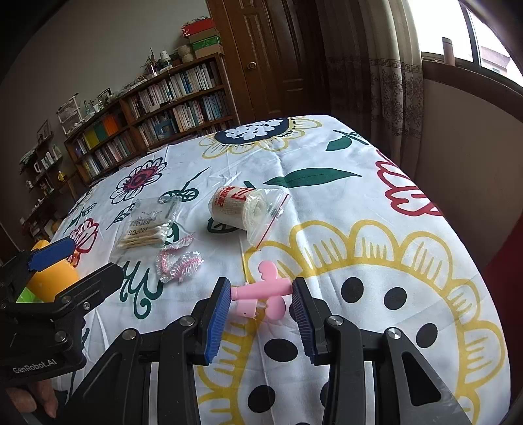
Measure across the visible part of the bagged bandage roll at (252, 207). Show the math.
Real size ≈ 5.9 cm
Opposite edges: (220, 187), (274, 222)
Size in the image = √((274 - 220)² + (222 - 187)²) = 64 px
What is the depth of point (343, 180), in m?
0.21
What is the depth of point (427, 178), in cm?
84.4
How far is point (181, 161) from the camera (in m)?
0.34
